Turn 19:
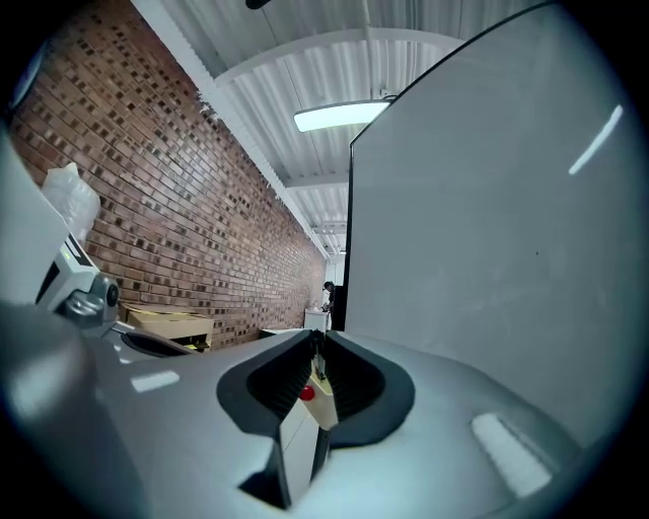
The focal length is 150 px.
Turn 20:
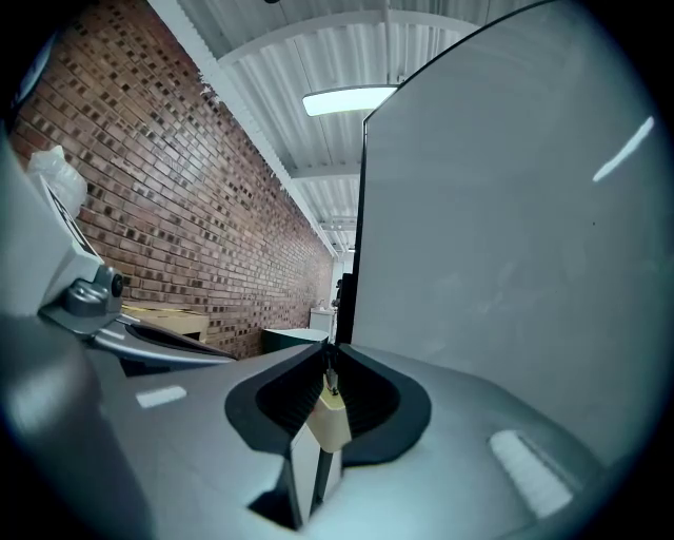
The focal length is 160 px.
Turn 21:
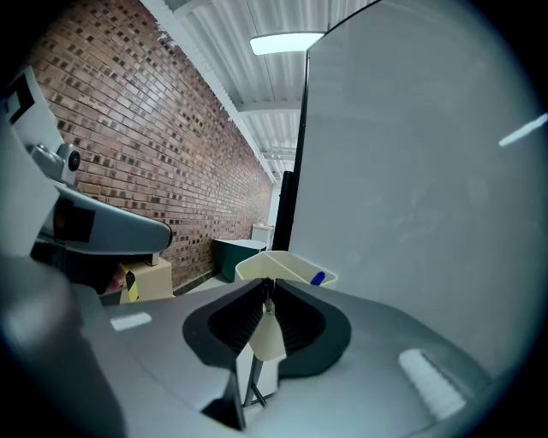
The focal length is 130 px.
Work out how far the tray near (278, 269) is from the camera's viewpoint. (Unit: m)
roughly 0.18 meters
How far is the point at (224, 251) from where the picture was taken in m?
roughly 1.69 meters
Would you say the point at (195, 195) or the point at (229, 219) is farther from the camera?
the point at (229, 219)
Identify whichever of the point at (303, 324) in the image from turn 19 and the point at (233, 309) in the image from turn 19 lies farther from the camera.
the point at (303, 324) in the image from turn 19
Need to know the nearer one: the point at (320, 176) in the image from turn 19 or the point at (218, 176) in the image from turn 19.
the point at (218, 176) in the image from turn 19
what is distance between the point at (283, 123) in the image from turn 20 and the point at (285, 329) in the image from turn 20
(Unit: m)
roughly 2.80 meters
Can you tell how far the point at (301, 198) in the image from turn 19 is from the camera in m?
roughly 2.88 meters
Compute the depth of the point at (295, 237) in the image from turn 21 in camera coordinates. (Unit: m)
roughly 0.23 meters
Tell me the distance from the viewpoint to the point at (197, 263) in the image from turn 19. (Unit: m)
roughly 0.98 meters
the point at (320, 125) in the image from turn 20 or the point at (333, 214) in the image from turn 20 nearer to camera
the point at (320, 125) in the image from turn 20
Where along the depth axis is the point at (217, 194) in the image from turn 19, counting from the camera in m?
roughly 1.12 meters
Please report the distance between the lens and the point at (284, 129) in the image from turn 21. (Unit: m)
roughly 2.48 meters
